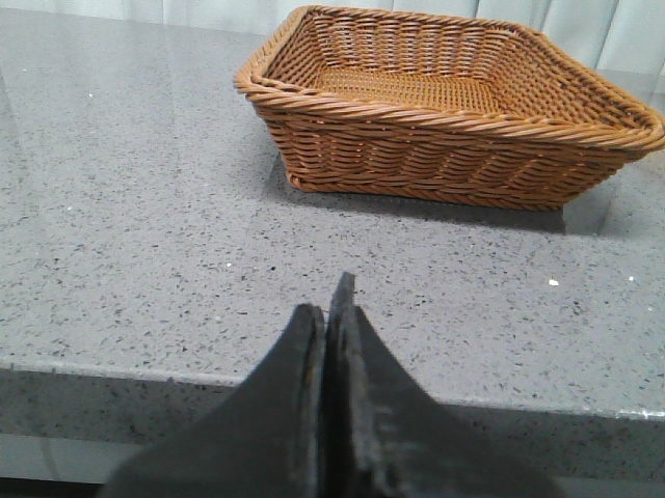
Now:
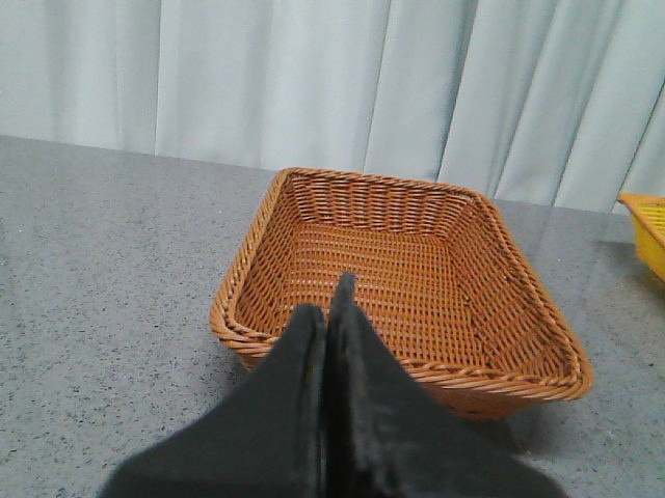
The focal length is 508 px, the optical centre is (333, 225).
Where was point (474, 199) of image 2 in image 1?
[517, 31]
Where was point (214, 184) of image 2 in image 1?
[228, 45]
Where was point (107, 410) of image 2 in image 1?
[126, 193]
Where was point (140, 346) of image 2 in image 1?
[159, 150]
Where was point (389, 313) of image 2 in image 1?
hidden
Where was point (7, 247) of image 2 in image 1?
[12, 81]
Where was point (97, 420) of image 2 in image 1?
[115, 199]
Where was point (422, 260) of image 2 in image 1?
[460, 96]
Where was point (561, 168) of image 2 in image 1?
[607, 24]
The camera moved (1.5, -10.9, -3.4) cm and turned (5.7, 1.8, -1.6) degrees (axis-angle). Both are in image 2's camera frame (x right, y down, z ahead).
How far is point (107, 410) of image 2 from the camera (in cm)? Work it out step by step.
Same point in image 1: (126, 193)
Lens distortion: small
Corrected for the turn = (126, 193) rotated by (-5.7, -1.8, 1.6) degrees = (108, 237)
Disparity in y = 237 − 410 = -173 px
Pixels from centre = 237 − 225 = 12 px
Depth = (focal length × move down − pixels from centre × move ahead) ÷ disparity = (508 × (-10.9) − 12 × (-3.4)) ÷ (-173) = (-5537.2 − (-40.8)) ÷ (-173) = -5496.4 ÷ (-173) = 31.8 cm
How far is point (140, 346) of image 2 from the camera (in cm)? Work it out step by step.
Same point in image 1: (159, 150)
Lens distortion: small
Corrected for the turn = (159, 150) rotated by (-5.7, -1.8, 1.6) degrees = (144, 195)
Disparity in y = 195 − 346 = -151 px
Pixels from centre = 195 − 225 = -30 px
Depth = (focal length × move down − pixels from centre × move ahead) ÷ disparity = (508 × (-10.9) − (-30) × (-3.4)) ÷ (-151) = (-5537.2 − 102) ÷ (-151) = -5639.2 ÷ (-151) = 37.3 cm
